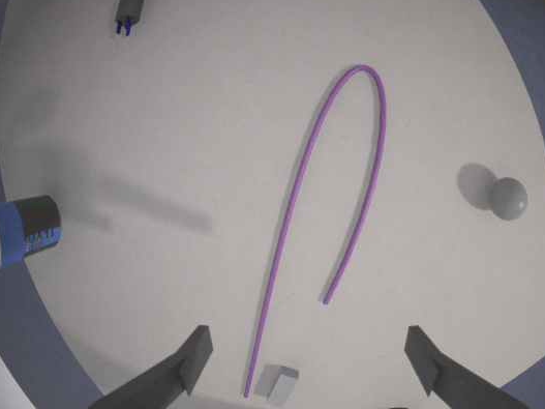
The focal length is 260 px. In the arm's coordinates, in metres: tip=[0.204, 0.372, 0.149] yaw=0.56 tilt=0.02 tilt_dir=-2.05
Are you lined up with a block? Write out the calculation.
Block: at (282, 386)
Where the gripper would land: (310, 267)
Offset right in the image ≈ -0.031 m
Offset up in the image ≈ -0.140 m
Image right, in the arm's axes = (cos(yaw), sin(yaw)) = (cos(0.56), sin(0.56)) = (0.847, 0.531)
Image up, in the arm's axes = (-sin(yaw), cos(yaw)) = (-0.531, 0.847)
Move = offset right * image right + offset up * image up = -0.031 * (0.847, 0.531) + (-0.140) * (-0.531, 0.847) = (0.048, -0.135) m
New position = tip + move = (0.204, 0.372) + (0.048, -0.135) = (0.252, 0.237) m
Length of the move = sqrt(0.048^2 + (-0.135)^2) = 0.143 m
Lined up (within 0.02 m)? 0.143 >= 0.02, so no
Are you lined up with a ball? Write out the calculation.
Ball: at (508, 199)
Where the gripper would land: (310, 267)
Offset right in the image ≈ 0.179 m
Offset up in the image ≈ 0.072 m
Image right, in the arm's axes = (cos(yaw), sin(yaw)) = (cos(0.56), sin(0.56)) = (0.847, 0.531)
Image up, in the arm's axes = (-sin(yaw), cos(yaw)) = (-0.531, 0.847)
Move = offset right * image right + offset up * image up = 0.179 * (0.847, 0.531) + 0.072 * (-0.531, 0.847) = (0.113, 0.156) m
New position = tip + move = (0.204, 0.372) + (0.113, 0.156) = (0.317, 0.528) m
Length of the move = sqrt(0.113^2 + 0.156^2) = 0.193 m
Lined up (within 0.02 m)? 0.193 >= 0.02, so no
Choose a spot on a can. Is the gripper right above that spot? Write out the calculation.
Can: at (30, 229)
Where the gripper would land: (310, 267)
Offset right in the image ≈ -0.328 m
Offset up in the image ≈ 0.050 m
Image right, in the arm's axes = (cos(yaw), sin(yaw)) = (cos(0.56), sin(0.56)) = (0.847, 0.531)
Image up, in the arm's axes = (-sin(yaw), cos(yaw)) = (-0.531, 0.847)
Move = offset right * image right + offset up * image up = -0.328 * (0.847, 0.531) + 0.050 * (-0.531, 0.847) = (-0.304, -0.132) m
New position = tip + move = (0.204, 0.372) + (-0.304, -0.132) = (-0.100, 0.240) m
Length of the move = sqrt((-0.304)^2 + (-0.132)^2) = 0.331 m
Lined up (within 0.02 m)? 0.331 >= 0.02, so no
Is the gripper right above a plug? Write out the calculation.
Plug: at (130, 8)
Where the gripper would land: (310, 267)
Offset right in the image ≈ -0.194 m
Offset up in the image ≈ 0.286 m
Image right, in the arm's axes = (cos(yaw), sin(yaw)) = (cos(0.56), sin(0.56)) = (0.847, 0.531)
Image up, in the arm's axes = (-sin(yaw), cos(yaw)) = (-0.531, 0.847)
Move = offset right * image right + offset up * image up = -0.194 * (0.847, 0.531) + 0.286 * (-0.531, 0.847) = (-0.316, 0.139) m
New position = tip + move = (0.204, 0.372) + (-0.316, 0.139) = (-0.112, 0.511) m
Length of the move = sqrt((-0.316)^2 + 0.139^2) = 0.345 m
Lined up (within 0.02 m)? 0.345 >= 0.02, so no
